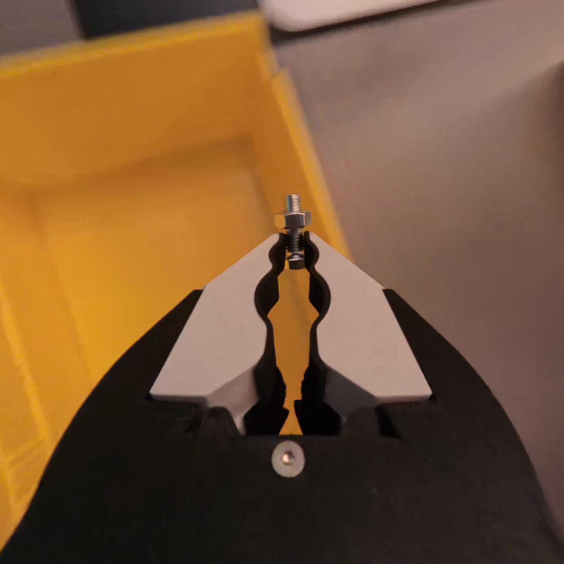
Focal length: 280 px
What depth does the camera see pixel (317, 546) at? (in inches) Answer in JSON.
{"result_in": 1.7}
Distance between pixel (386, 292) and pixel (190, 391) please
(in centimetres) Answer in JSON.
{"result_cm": 6.5}
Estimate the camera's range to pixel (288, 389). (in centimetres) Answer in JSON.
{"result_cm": 25.8}
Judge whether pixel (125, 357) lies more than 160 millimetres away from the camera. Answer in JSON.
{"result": false}
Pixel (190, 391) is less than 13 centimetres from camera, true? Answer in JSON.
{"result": true}
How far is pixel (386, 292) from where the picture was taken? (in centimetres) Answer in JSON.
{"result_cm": 9.3}
